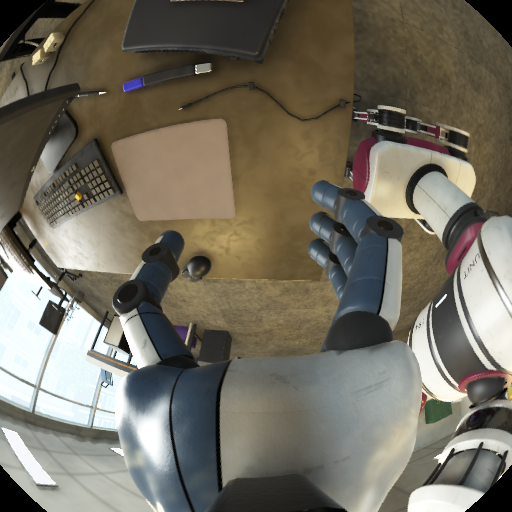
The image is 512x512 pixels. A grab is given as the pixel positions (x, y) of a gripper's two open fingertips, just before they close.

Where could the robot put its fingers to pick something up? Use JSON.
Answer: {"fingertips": [[165, 64], [167, 87]]}

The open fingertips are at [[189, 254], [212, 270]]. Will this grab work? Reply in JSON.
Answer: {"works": true}

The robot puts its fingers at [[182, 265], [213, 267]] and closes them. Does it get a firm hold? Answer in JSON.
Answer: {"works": true}

